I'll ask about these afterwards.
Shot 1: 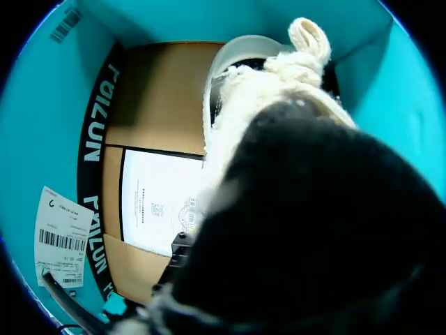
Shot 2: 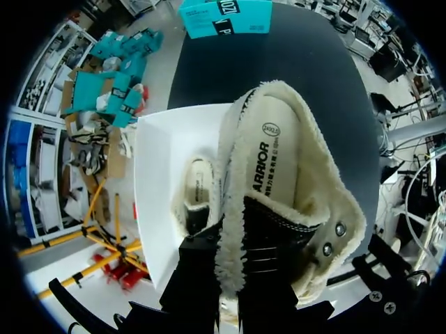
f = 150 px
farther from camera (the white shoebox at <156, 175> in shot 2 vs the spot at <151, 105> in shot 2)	spot at <151, 105> in shot 2
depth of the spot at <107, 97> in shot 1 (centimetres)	11.6
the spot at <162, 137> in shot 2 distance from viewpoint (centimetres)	32.7
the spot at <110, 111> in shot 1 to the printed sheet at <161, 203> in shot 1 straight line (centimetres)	12.9
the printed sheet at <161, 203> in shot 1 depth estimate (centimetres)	13.6
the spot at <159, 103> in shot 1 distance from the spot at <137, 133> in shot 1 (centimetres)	3.9
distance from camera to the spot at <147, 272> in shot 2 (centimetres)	107.6
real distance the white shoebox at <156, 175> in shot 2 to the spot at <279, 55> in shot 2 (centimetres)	49.8
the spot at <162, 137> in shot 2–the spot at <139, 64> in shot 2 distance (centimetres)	156.7
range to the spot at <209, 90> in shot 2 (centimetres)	35.5
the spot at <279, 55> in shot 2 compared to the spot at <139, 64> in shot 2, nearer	spot at <279, 55> in shot 2
